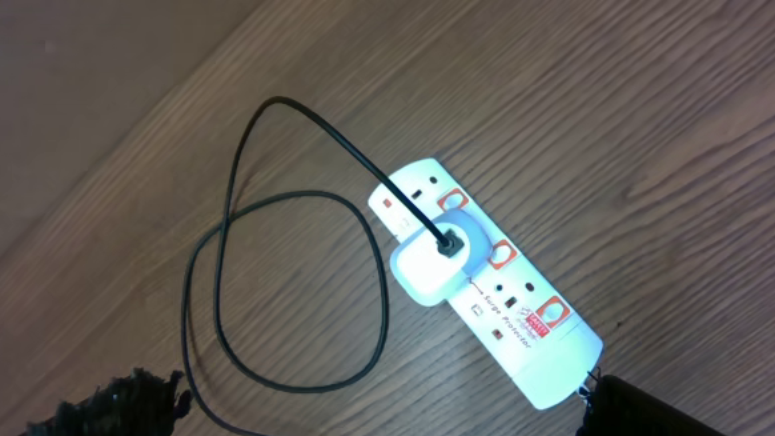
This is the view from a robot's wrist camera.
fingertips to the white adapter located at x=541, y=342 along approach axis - 17.1 cm
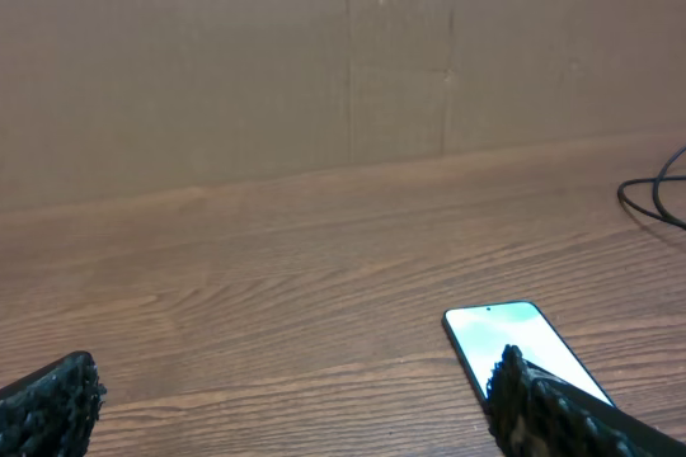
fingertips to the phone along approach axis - 17.9 cm
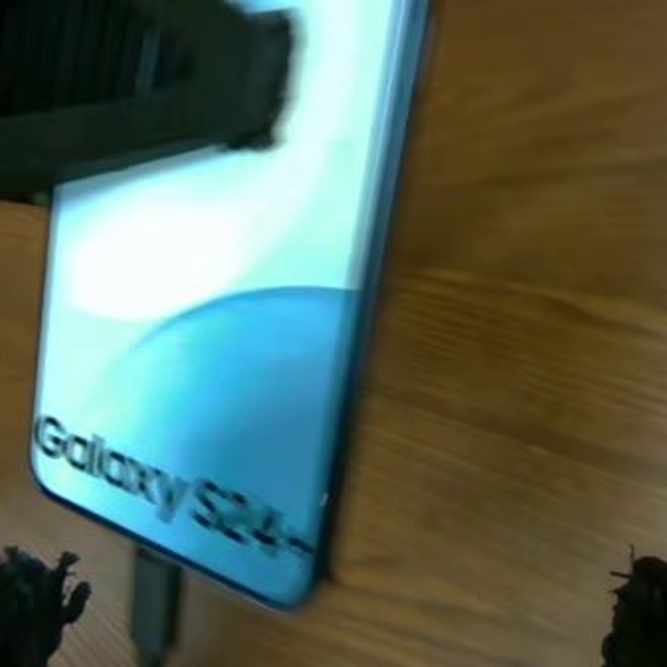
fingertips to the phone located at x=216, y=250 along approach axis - 3.7 cm
